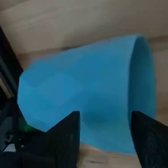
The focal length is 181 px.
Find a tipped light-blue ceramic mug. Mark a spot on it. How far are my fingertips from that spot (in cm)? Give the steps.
Where the fingertips would meet: at (108, 121), depth ≈ 11.0 cm
Tipped light-blue ceramic mug: at (90, 93), depth ≈ 11.2 cm
Forward = object depth − fingertip depth = 11.2 − 11.0 = 0.2 cm
Right of the fingertips ≈ -1.1 cm
Down from the fingertips ≈ -1.7 cm
Straight-line distance = √(forward² + right² + down²) = √(0.2² + (-1.1)² + (-1.7)²) = 2.0 cm
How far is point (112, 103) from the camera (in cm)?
10.5
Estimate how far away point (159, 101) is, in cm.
18.5
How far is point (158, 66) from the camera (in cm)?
16.6
